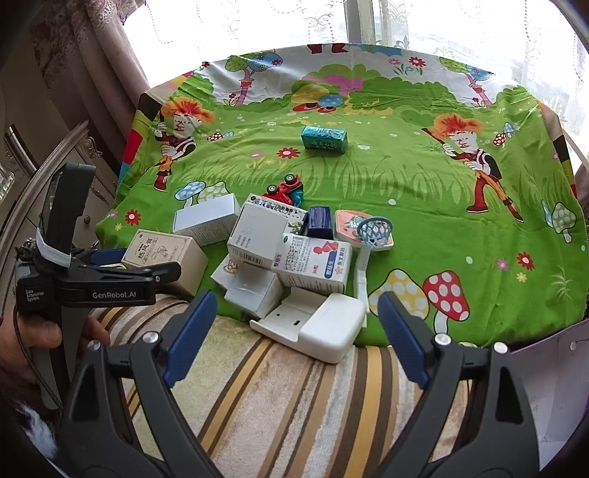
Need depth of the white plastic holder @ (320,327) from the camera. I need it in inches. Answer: 6.0 in
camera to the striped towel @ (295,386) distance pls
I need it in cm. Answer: 12.0 cm
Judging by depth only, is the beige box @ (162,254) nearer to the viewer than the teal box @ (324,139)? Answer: yes
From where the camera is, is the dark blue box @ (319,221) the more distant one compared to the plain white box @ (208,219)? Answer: no
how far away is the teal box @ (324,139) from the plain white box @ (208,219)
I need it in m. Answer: 0.209 m
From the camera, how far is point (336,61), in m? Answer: 0.447 m
